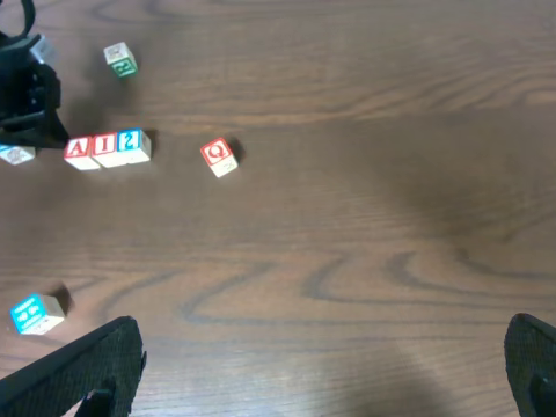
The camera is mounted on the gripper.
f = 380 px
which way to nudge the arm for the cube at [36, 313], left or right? left
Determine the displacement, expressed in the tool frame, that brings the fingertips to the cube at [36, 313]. 29.4 centimetres left / 19.0 centimetres down / 23.2 centimetres forward
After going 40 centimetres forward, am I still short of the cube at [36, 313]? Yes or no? no
